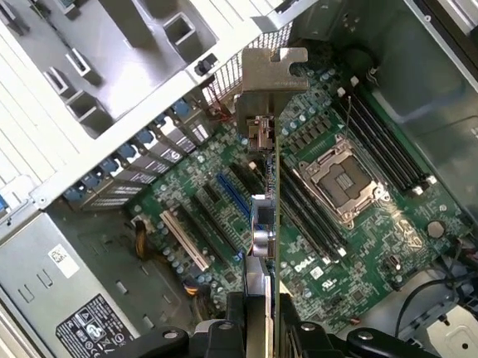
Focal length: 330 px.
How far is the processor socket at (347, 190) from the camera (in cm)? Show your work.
Actual size ≈ 8.2 cm
Edges: (322, 155), (362, 210)
Apparent size = √((362 − 322)² + (210 − 155)²) = 68 px
Distance = focal length × actual size / apparent size = 330 × 8.2 / 68 = 39.8 cm
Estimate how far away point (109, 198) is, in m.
0.335
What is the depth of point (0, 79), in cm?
42.7
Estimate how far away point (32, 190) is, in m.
0.255
